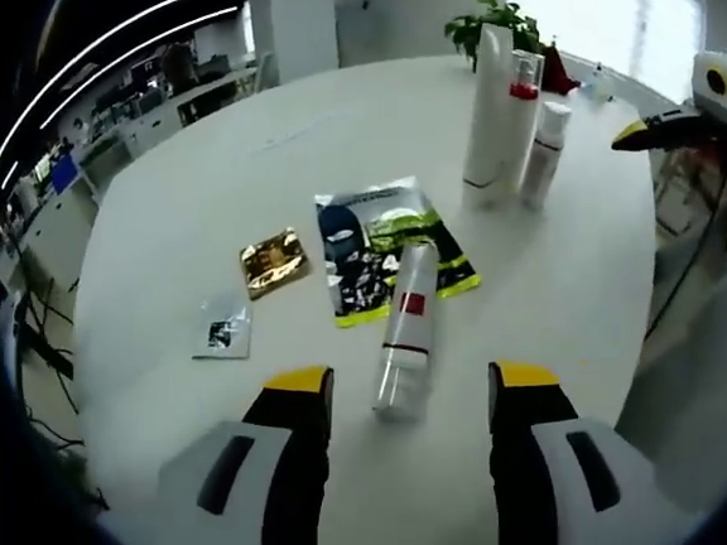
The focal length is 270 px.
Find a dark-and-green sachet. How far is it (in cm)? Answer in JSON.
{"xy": [372, 244], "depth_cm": 24.3}
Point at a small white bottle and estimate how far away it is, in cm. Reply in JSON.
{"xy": [545, 155], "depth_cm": 22.7}
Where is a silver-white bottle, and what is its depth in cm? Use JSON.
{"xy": [408, 326], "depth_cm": 15.8}
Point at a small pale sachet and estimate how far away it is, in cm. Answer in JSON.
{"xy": [224, 326], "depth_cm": 18.3}
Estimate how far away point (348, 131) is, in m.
0.429
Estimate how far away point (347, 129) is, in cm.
43.8
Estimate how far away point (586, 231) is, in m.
0.258
